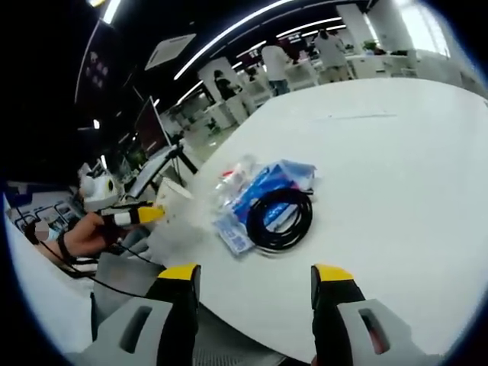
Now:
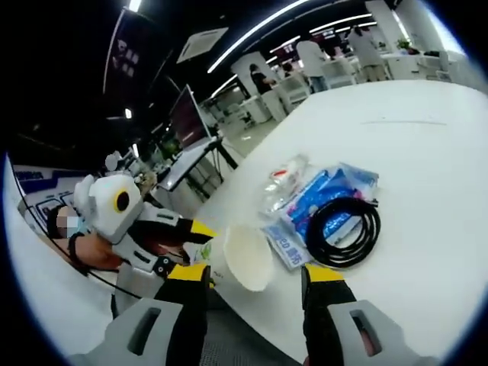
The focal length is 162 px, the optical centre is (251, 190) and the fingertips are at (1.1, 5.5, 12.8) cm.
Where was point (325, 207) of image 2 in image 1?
[263, 198]
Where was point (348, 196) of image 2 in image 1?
[286, 187]
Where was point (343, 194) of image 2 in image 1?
[281, 186]
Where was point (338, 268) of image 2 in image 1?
[277, 250]
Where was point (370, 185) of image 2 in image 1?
[307, 176]
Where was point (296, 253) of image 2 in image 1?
[240, 241]
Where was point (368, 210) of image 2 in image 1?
[303, 198]
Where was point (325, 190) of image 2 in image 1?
[265, 184]
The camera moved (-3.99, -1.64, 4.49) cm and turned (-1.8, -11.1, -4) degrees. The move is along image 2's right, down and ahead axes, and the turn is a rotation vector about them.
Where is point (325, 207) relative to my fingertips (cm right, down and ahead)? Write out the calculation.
Match in image 1: (263, 198)
Lens distortion: too large to triangulate
Depth ≈ 23.4 cm
Right of the camera ≈ 11.6 cm
Down from the camera ≈ 2.7 cm
Offset = (right, down, depth) − fingertips = (11.6, 2.7, 23.4) − (1.1, 5.5, 12.8) = (10.5, -2.8, 10.6) cm
Between the fingers? no
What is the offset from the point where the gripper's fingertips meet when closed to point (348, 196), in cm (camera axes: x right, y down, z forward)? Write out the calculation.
Match in image 1: (286, 187)
Lens distortion: too large to triangulate
Depth ≈ 22.2 cm
Right of the camera ≈ 15.3 cm
Down from the camera ≈ 1.0 cm
Offset = (right, down, depth) − fingertips = (15.3, 1.0, 22.2) − (1.1, 5.5, 12.8) = (14.2, -4.5, 9.4) cm
Between the fingers? no
